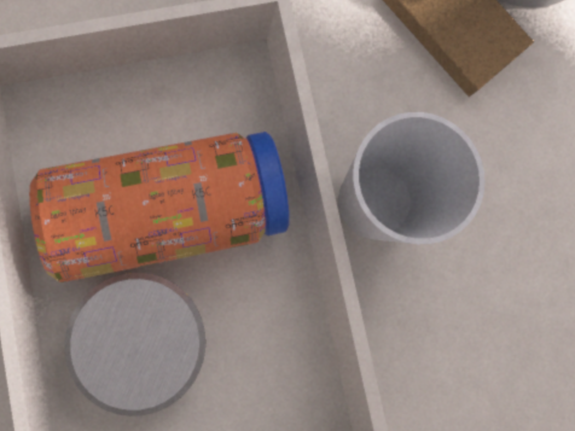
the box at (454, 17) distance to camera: 0.547 metres.
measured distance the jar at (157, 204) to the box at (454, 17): 0.249 metres.
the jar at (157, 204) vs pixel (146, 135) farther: Pixel (146, 135).
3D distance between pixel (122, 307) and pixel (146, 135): 0.120 metres.
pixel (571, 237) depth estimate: 0.561 metres.
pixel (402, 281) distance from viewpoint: 0.543 metres.
